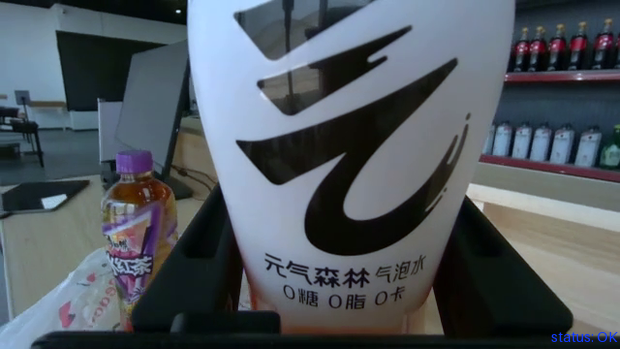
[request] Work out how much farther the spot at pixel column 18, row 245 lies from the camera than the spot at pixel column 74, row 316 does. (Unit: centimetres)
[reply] 21.2 centimeters
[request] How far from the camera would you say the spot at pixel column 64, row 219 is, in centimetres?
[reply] 60.2 centimeters
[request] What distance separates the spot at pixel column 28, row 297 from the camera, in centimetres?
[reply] 38.2 centimeters
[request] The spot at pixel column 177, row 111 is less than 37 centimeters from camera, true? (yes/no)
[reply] no
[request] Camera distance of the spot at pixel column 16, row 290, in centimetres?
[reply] 39.2 centimeters
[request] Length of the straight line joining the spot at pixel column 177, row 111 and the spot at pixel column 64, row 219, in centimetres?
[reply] 31.0 centimeters
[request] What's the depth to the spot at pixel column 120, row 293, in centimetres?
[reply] 28.9 centimeters
